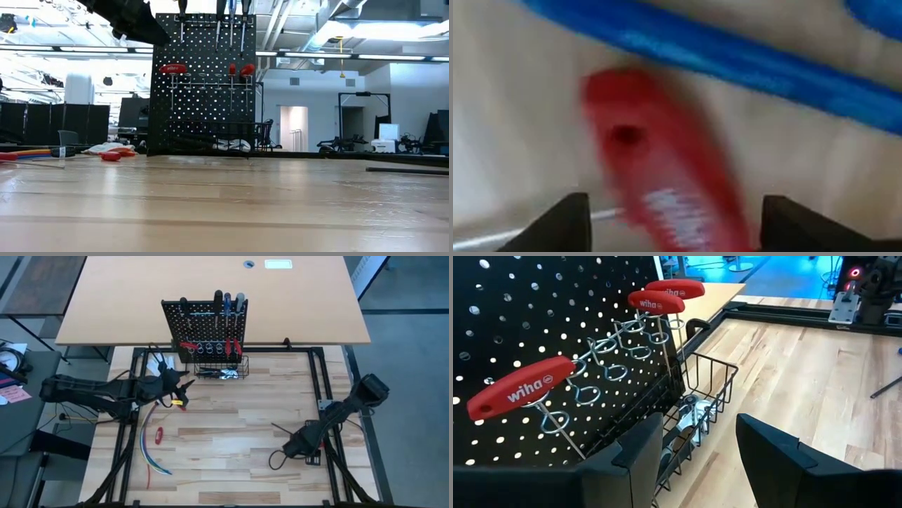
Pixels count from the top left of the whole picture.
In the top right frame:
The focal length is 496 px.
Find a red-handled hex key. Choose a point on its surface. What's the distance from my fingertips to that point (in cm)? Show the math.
Where the fingertips would meet: pixel (679, 221), depth ≈ 10.9 cm
Red-handled hex key: pixel (664, 187), depth ≈ 11.3 cm
Ahead = object depth - fingertip depth = 11.3 - 10.9 = 0.4 cm
Right of the fingertips ≈ -0.3 cm
Down from the fingertips ≈ -0.7 cm
Total distance = √(ahead² + right² + down²) = √(0.4² + (-0.3)² + (-0.7)²) = 0.9 cm
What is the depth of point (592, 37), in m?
0.09
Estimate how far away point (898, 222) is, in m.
0.15
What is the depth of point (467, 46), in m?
0.10
